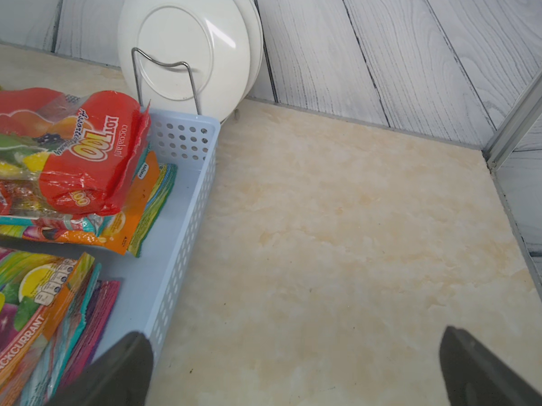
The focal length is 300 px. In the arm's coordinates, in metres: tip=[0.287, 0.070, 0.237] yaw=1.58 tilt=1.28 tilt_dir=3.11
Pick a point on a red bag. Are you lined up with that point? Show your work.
Red bag: pixel (29, 155)
Spot straight below the gripper: below the picture
Gap right in the picture: about -0.222 m
Gap up in the picture: about 0.160 m
Picture right, in the arm's axes = (cos(yaw), sin(yaw)) = (cos(1.58), sin(1.58)) = (-0.009, 1.000)
Picture up, in the arm's axes = (-sin(yaw), cos(yaw)) = (-1.000, -0.009)
Move = gap right * picture right + gap up * picture up = -0.222 * (-0.009, 1.000) + 0.160 * (-1.000, -0.009) = (-0.158, -0.223) m
New position = tip + move = (0.287, 0.070) + (-0.158, -0.223) = (0.129, -0.153) m
Distance to move = sqrt((-0.158)^2 + (-0.223)^2) = 0.273 m
Lined up (within 0.02 m)? 0.273 >= 0.02, so no
